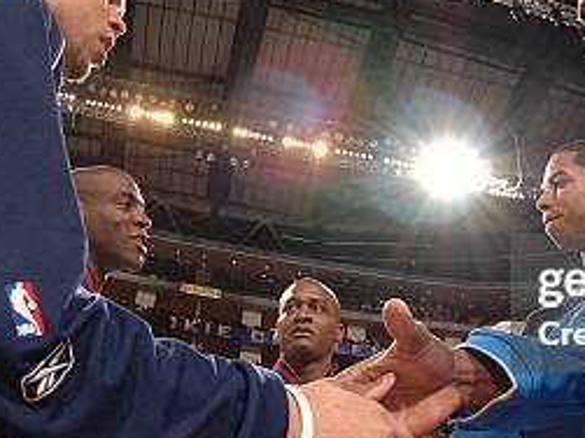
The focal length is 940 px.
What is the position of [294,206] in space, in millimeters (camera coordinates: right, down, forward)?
(61, -245, 17155)

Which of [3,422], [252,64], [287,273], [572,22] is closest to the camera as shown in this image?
[3,422]

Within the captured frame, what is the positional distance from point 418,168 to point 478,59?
210cm

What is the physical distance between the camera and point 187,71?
1495 cm

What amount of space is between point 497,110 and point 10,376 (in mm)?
14266

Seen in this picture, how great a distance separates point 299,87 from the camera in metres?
14.8

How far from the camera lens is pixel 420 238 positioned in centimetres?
1823

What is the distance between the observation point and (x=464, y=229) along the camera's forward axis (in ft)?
59.2

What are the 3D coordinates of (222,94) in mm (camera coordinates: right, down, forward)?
(-1101, -2001, 15111)

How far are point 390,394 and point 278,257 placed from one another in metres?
15.1

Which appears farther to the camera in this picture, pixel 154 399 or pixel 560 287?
pixel 560 287

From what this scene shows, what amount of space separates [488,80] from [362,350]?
6.04 m

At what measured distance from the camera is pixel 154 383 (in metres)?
1.37

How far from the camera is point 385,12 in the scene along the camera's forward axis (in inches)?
526

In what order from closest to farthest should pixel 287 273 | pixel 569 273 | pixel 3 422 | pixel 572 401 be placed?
pixel 3 422
pixel 572 401
pixel 569 273
pixel 287 273

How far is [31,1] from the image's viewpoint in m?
1.53

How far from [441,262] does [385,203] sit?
6.45ft

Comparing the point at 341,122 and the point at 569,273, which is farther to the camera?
the point at 341,122

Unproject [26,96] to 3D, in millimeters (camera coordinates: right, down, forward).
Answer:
(-385, -181, 1408)

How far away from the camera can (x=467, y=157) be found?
15040mm

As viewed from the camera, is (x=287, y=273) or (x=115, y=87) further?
(x=287, y=273)

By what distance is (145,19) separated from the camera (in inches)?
559

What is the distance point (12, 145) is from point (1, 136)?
2cm
